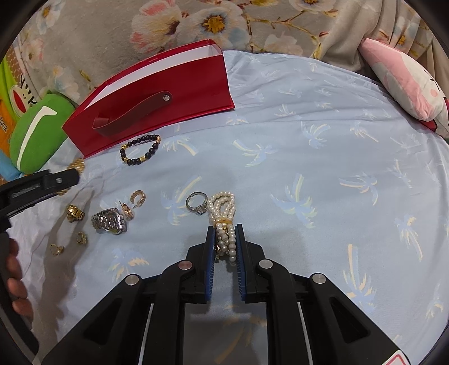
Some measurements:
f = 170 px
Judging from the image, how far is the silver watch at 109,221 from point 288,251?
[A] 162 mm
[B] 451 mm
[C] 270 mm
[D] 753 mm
[A] 162 mm
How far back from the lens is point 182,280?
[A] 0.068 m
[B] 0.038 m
[A] 0.068 m
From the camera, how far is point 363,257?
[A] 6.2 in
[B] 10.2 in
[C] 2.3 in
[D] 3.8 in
[D] 3.8 in
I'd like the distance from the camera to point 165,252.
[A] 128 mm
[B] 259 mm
[A] 128 mm
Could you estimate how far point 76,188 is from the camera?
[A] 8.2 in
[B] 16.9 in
[A] 8.2 in
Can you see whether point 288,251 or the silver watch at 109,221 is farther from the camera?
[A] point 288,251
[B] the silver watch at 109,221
[B] the silver watch at 109,221
